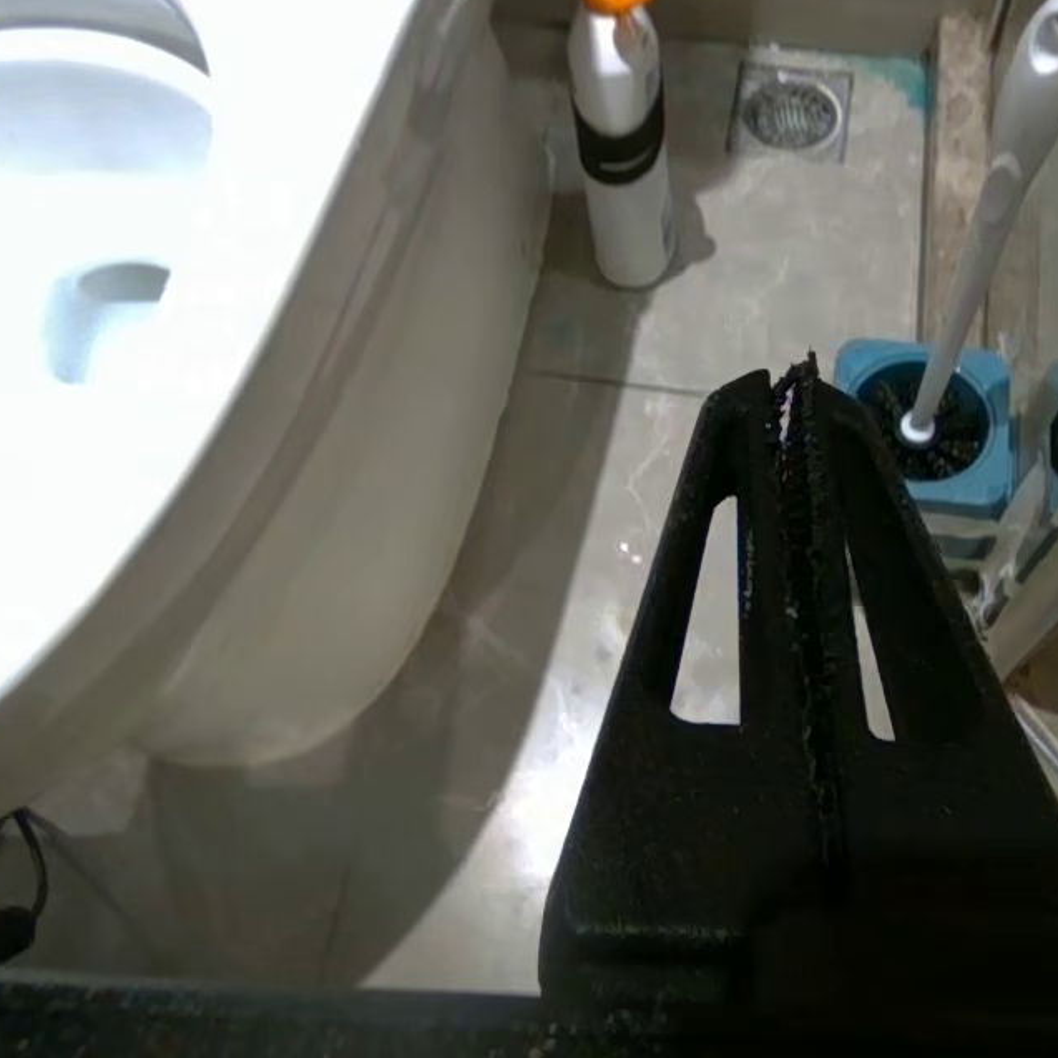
the floor drain at <791, 100>/the toilet bowl closer to camera = The toilet bowl.
range the floor drain at <791, 100> to the toilet bowl at <75, 163> = 0.564 metres.
the floor drain at <791, 100> physical width = 0.092 metres.
